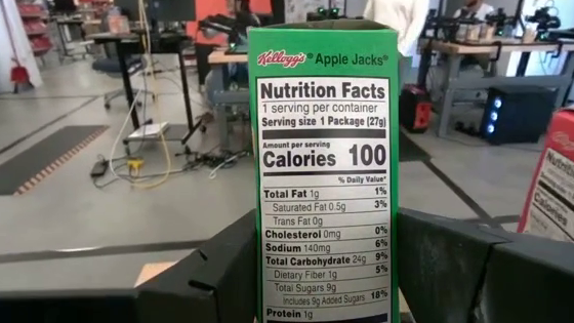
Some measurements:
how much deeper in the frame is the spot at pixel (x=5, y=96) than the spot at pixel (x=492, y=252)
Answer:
14.9 ft
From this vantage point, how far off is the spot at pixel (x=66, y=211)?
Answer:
6.8 ft
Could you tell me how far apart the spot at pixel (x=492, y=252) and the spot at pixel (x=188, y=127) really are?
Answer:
10.4 ft
